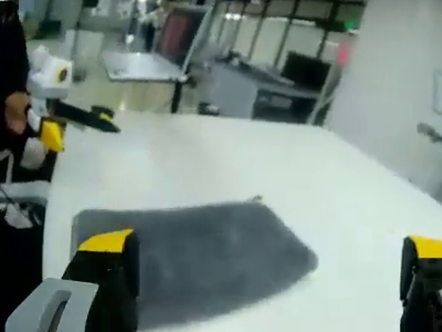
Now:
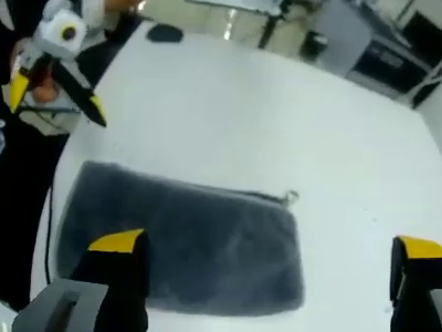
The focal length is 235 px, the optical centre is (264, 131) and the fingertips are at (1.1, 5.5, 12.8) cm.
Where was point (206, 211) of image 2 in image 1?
[199, 223]
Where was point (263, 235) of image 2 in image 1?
[254, 222]
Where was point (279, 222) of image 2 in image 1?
[261, 212]
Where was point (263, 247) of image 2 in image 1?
[260, 230]
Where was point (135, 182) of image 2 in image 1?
[128, 216]
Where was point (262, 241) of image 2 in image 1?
[255, 227]
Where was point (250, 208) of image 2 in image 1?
[233, 208]
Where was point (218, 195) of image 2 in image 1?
[203, 207]
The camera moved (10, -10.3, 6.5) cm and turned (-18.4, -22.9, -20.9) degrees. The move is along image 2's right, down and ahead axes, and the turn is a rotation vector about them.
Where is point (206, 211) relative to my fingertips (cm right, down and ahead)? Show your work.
Same point in image 1: (199, 223)
Lens distortion: noticeable, but triangulation still works here
With the camera's turn undone = (199, 223) rotated by (18.4, 22.9, 20.9) degrees = (282, 132)
Shift in y = 132 − 211 = -79 px
Pixels from centre = 132 − 131 = 1 px
Depth = (focal length × move down − pixels from centre × move ahead) / shift = (235 × (-10.3) − 1 × 6.5) / (-79) = (-2420.5 − 6.5) / (-79) = -2427 / (-79) = 30.7 cm
Right of the camera ≈ -8.1 cm
Down from the camera ≈ 11.3 cm
From the fingertips = (right, down, depth) − fingertips = (-8.1, 11.3, 30.7) − (1.1, 5.5, 12.8) = (-9.2, 5.8, 17.9) cm
Between the fingers? no
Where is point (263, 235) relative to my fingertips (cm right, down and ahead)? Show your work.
Same point in image 1: (254, 222)
Lens distortion: small
With the camera's turn undone = (254, 222) rotated by (18.4, 22.9, 20.9) degrees = (329, 153)
Shift in y = 153 − 235 = -82 px
Pixels from centre = 153 − 131 = 22 px
Depth = (focal length × move down − pixels from centre × move ahead) / shift = (235 × (-10.3) − 22 × 6.5) / (-82) = (-2420.5 − 143) / (-82) = -2563.5 / (-82) = 31.3 cm
Right of the camera ≈ -0.1 cm
Down from the camera ≈ 14.8 cm
From the fingertips = (right, down, depth) − fingertips = (-0.1, 14.8, 31.3) − (1.1, 5.5, 12.8) = (-1.2, 9.3, 18.5) cm
Between the fingers? no
